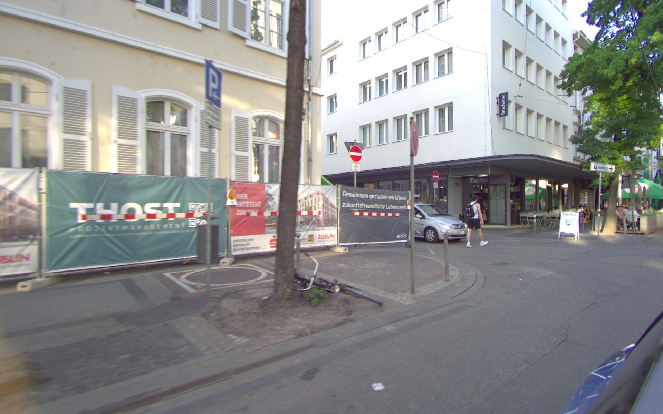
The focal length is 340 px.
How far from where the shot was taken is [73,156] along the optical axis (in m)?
6.89

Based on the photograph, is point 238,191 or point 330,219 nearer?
point 238,191

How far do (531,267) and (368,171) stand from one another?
15874 millimetres

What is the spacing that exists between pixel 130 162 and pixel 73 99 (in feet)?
5.03

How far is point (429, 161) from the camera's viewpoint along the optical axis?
21080 millimetres

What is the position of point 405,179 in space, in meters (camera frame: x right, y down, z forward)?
(6.22, -1.80, 27.32)

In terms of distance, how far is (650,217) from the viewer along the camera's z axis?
1791 cm

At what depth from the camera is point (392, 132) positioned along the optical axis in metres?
23.4

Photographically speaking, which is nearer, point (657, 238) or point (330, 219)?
point (330, 219)

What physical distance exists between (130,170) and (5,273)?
2.75 meters

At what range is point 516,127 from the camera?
779 inches

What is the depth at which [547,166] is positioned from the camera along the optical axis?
20747 millimetres

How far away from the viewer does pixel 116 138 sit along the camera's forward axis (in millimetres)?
7346

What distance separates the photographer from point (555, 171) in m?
24.1

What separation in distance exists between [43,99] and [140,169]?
6.90ft

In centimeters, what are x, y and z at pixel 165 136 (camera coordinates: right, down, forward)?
(-385, -152, 819)

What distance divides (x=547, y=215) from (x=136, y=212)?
22231mm

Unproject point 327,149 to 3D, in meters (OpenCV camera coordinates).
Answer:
(0.05, -4.38, 28.95)

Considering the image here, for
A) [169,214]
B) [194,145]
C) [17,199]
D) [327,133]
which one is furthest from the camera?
[327,133]

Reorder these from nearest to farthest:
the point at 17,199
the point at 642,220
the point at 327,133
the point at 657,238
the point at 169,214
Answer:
1. the point at 17,199
2. the point at 169,214
3. the point at 657,238
4. the point at 642,220
5. the point at 327,133

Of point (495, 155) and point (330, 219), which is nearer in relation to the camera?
point (330, 219)

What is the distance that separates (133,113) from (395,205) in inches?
328

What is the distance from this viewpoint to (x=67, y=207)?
20.7 feet
